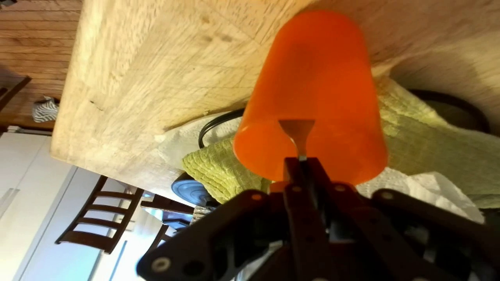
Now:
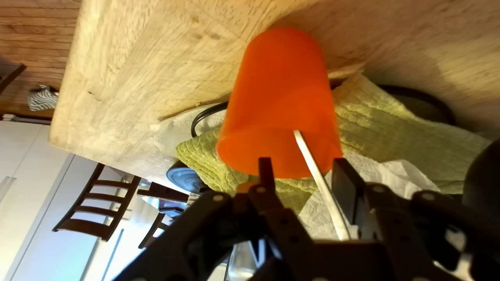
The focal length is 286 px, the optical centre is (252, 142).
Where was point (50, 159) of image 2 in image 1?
[54, 171]
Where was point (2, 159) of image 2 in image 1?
[6, 170]
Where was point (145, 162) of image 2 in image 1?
[149, 175]
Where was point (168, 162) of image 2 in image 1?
[174, 174]
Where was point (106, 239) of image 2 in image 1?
[109, 252]
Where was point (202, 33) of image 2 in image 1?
[212, 35]
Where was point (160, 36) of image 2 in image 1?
[167, 39]
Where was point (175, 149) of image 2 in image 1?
[181, 161]
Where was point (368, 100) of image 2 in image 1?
[397, 106]
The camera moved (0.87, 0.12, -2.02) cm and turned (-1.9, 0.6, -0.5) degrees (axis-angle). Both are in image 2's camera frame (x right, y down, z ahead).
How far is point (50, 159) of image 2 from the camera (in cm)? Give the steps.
Match in image 1: (54, 171)
Lens distortion: small
Corrected for the turn = (54, 171) rotated by (1.9, -0.6, 0.5) degrees = (50, 160)
Disparity in y = 160 − 159 = 1 px, too small to triangulate
Depth ≈ 237.1 cm
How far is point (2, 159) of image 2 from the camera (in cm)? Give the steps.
Match in image 1: (6, 170)
Lens distortion: small
Corrected for the turn = (6, 170) rotated by (1.9, -0.6, 0.5) degrees = (1, 158)
Disparity in x = 1 − 2 = -1 px, too small to triangulate
Depth ≈ 235.4 cm
